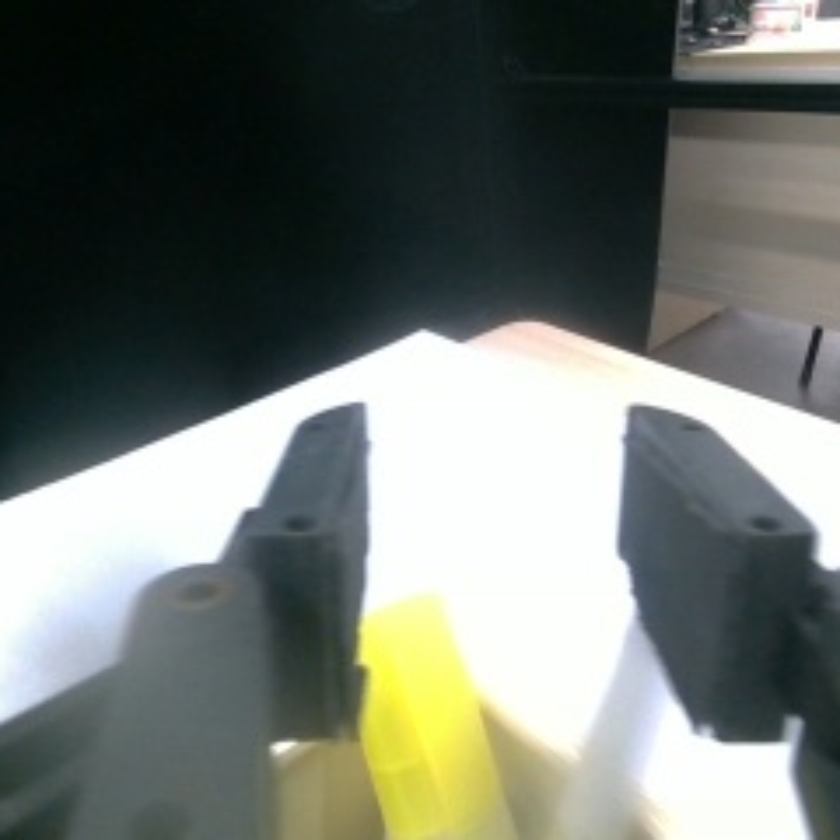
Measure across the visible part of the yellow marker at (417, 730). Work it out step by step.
Actual size ≈ 2.1 cm
Opposite edges: (365, 746), (476, 714)
Apparent size = sqrt((476 - 365)^2 + (746 - 714)^2) = 116 px
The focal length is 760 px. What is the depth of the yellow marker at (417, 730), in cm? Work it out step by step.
Distance = focal length * actual size / apparent size = 760 * 2.1 / 116 = 13.8 cm
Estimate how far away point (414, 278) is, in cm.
99.3
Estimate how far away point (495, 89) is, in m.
1.01
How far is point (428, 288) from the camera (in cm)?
101.1
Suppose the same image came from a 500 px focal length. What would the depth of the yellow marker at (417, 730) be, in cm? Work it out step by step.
Distance = focal length * actual size / apparent size = 500 * 2.1 / 116 = 9.1 cm
